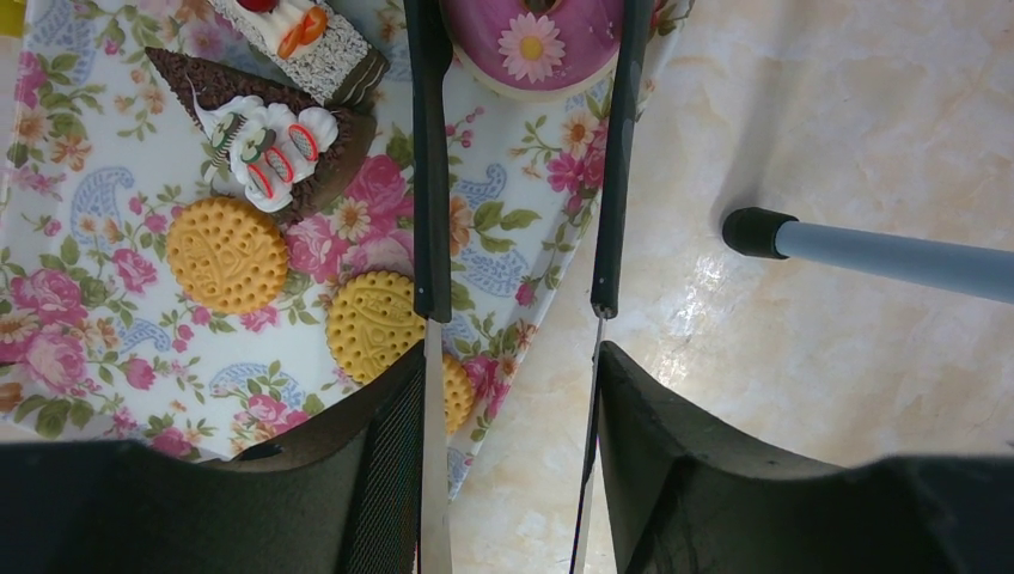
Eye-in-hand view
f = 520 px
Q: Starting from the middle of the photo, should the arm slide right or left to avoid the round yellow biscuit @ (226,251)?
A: right
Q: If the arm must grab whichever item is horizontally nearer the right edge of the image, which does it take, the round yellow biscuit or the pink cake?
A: the pink cake
